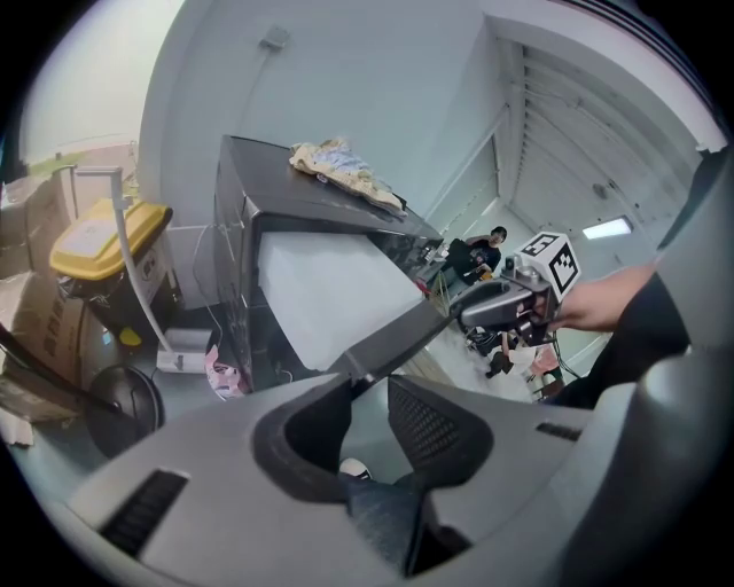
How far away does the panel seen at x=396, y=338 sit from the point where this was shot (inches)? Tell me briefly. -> Around 5.3 inches.
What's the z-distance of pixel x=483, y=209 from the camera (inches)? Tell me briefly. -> Depth: 154.2 inches.
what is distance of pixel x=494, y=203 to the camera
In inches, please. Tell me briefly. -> Somewhere near 161.9 inches.
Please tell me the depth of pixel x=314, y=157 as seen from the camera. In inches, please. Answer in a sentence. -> The camera is 13.0 inches from pixel x=314, y=157.
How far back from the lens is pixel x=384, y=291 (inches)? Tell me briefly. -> Somewhere near 7.4 inches.
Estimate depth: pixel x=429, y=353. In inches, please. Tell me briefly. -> Maybe 73.5 inches.
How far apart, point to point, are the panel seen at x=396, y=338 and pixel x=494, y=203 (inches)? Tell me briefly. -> About 240.0 inches apart.
